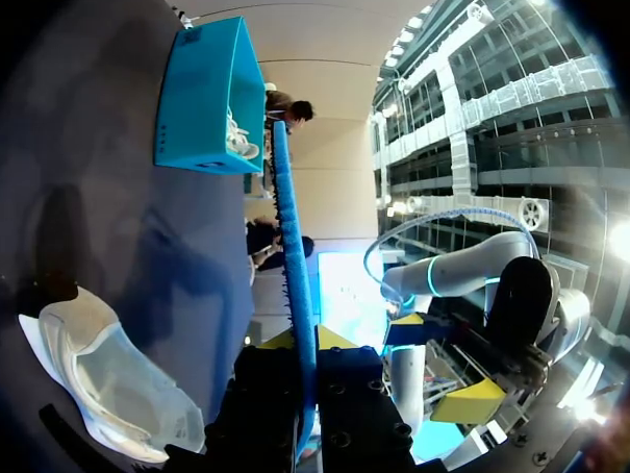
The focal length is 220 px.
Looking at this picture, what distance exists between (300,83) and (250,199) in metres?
1.428

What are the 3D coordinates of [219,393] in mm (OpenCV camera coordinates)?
(-278, 456, 477)

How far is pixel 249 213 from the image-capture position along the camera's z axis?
2.270 metres

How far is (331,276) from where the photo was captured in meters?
2.073

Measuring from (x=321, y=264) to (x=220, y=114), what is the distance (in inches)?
74.39

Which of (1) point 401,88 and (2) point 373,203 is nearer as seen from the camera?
(2) point 373,203

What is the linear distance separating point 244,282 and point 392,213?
683.7 centimetres

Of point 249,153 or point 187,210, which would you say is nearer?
point 187,210

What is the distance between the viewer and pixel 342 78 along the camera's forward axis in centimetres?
195.4

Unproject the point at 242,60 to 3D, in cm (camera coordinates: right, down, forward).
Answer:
(-18.5, -45.5, 41.1)

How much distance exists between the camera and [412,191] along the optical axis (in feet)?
20.291

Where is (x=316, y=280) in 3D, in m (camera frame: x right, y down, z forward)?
(0.011, 0.433, 2.130)

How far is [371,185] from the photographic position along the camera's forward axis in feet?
8.106

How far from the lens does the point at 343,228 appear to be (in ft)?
7.918

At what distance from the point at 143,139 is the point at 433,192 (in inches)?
250.02

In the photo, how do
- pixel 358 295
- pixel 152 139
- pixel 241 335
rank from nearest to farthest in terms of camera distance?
pixel 152 139
pixel 241 335
pixel 358 295

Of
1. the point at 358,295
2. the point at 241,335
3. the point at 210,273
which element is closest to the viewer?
the point at 210,273

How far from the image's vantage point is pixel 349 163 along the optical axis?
8.045ft

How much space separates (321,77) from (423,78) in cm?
450.3

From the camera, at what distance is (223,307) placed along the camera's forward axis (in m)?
0.637

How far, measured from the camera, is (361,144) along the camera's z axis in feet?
8.132

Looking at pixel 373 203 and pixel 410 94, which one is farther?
pixel 410 94

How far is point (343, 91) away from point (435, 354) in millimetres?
6778
